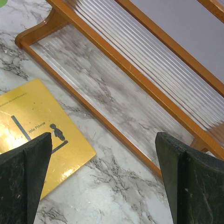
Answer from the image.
Would a 20 centimeters advance of the TCP along its approach vector fall short of the yellow book at (x=23, y=131)? Return a boolean. Answer: False
how far left or right do the fingers have to go to be in line with the yellow book at (x=23, y=131)
In cm, please. Answer: About 16.7 centimeters left.
